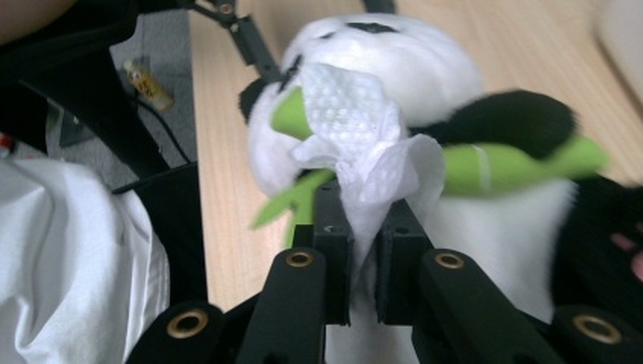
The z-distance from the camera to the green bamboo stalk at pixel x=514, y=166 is 5 in.
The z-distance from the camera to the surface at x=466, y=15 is 11 in.
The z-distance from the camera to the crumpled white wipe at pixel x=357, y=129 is 4 in.
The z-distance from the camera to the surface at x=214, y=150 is 11 in.
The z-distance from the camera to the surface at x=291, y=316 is 2 in.
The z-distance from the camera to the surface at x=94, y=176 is 14 in.
